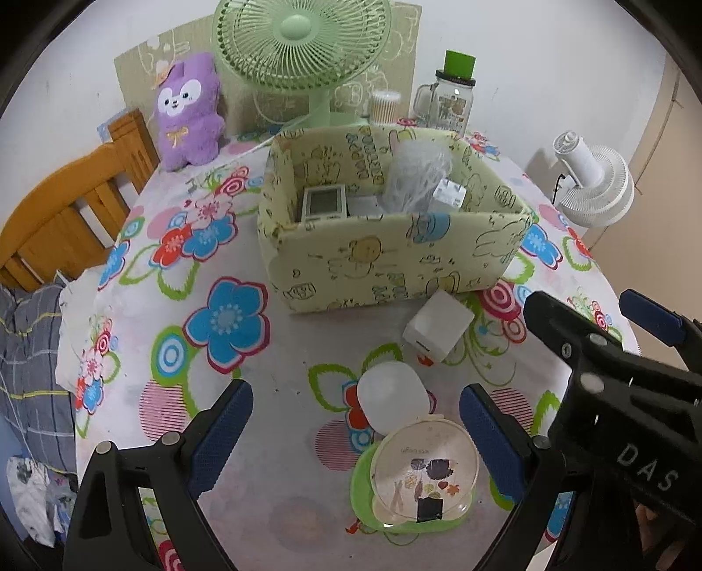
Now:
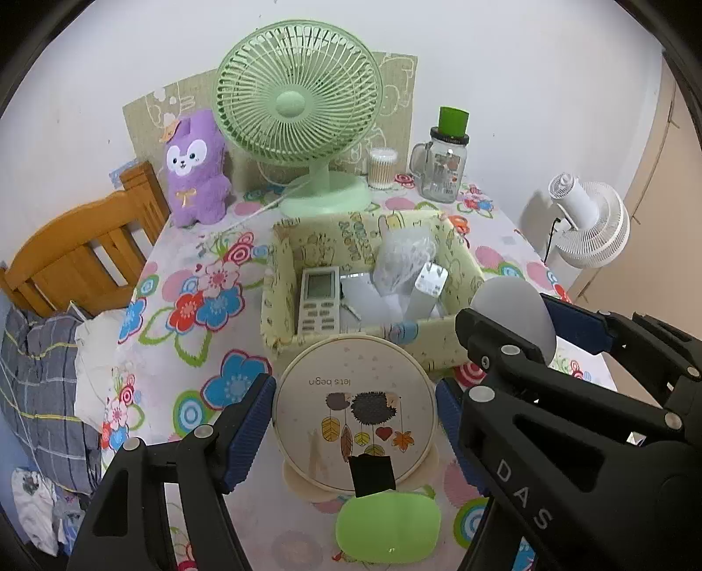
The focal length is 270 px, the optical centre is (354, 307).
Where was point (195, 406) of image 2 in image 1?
[176, 344]
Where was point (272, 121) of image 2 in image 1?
[275, 45]
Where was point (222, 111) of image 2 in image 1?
[221, 40]
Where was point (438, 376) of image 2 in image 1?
[462, 300]
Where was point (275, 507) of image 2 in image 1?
[272, 465]
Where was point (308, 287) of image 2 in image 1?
[310, 204]
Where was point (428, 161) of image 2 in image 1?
[433, 102]
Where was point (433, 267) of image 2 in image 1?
[450, 183]
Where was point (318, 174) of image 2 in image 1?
[318, 110]
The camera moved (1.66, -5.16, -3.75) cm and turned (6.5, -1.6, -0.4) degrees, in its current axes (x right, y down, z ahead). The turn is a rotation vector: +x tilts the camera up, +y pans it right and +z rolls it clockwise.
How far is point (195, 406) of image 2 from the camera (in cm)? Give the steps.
Match in image 1: (176, 344)
Lens distortion: too large to triangulate
Depth ≈ 24.5 cm
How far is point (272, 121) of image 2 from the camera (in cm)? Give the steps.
Match in image 1: (275, 45)
Lens distortion: too large to triangulate
Depth ≈ 25.8 cm
